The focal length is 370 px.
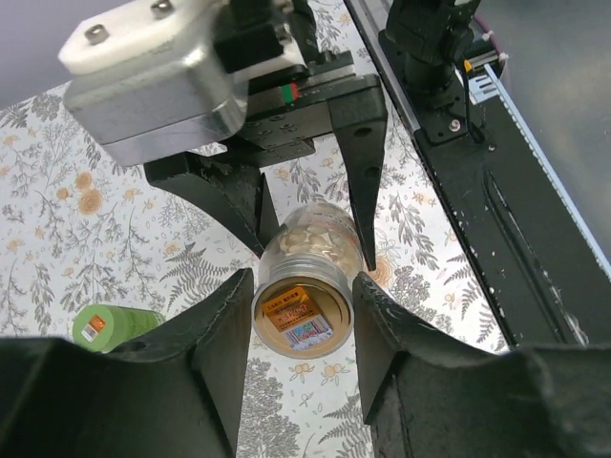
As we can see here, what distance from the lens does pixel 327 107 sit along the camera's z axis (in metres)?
0.139

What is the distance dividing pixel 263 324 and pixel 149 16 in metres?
0.107

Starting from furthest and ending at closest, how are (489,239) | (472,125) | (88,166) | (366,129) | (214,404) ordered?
(88,166) → (472,125) → (489,239) → (366,129) → (214,404)

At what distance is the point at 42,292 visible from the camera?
535 mm

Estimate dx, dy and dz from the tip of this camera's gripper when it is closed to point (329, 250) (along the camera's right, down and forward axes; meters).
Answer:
(0.012, -0.011, 0.020)

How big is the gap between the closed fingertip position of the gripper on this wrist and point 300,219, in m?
0.057

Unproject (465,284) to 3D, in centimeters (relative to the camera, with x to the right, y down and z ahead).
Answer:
(18.5, 6.1, 43.2)

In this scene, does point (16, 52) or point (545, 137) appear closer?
point (545, 137)

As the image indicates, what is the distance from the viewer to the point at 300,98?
14.1cm

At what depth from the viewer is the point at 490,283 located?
1.399 feet

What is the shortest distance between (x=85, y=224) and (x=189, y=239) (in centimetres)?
17.5

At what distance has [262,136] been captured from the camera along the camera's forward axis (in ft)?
0.554

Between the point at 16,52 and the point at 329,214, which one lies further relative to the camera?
the point at 16,52

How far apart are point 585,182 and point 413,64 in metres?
0.249

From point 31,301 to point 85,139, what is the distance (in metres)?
0.262

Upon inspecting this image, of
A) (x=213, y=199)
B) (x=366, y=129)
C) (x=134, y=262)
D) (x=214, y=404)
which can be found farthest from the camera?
(x=134, y=262)

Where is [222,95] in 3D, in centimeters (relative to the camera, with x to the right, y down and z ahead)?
(-2.1, -3.5, 9.4)

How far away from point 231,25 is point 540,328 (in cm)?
44.6

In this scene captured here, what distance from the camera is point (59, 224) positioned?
0.562 meters

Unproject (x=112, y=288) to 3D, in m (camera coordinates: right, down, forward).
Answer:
(-0.271, 0.078, 0.515)

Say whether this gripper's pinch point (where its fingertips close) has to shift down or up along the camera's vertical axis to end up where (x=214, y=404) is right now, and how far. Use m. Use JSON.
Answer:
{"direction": "down", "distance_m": 0.019}

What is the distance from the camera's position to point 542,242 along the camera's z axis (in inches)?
16.73

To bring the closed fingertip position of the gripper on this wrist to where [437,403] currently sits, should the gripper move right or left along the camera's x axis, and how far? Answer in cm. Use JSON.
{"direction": "right", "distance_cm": 2.1}

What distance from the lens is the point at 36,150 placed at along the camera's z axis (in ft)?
2.007

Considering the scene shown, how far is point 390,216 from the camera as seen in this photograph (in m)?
0.471
